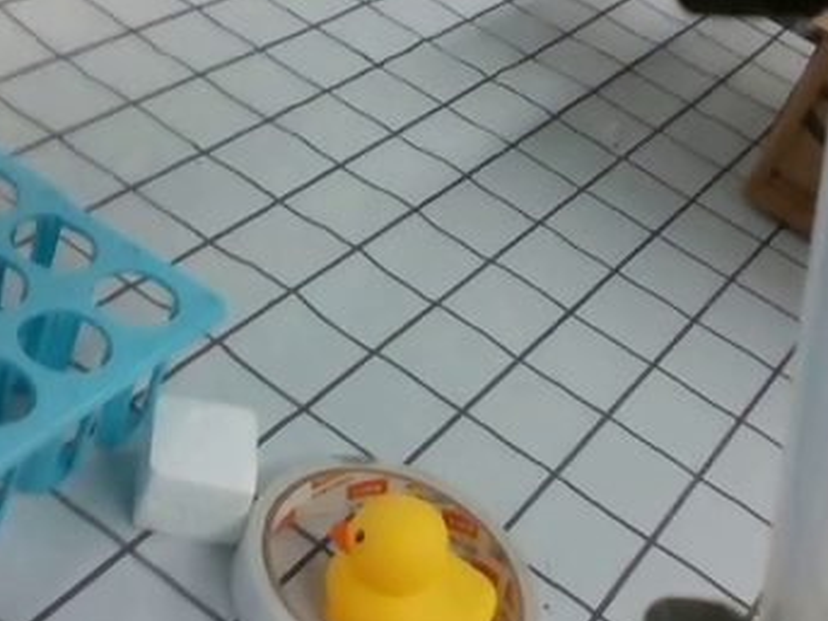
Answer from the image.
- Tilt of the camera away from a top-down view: 57°
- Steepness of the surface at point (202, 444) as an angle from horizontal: 3°
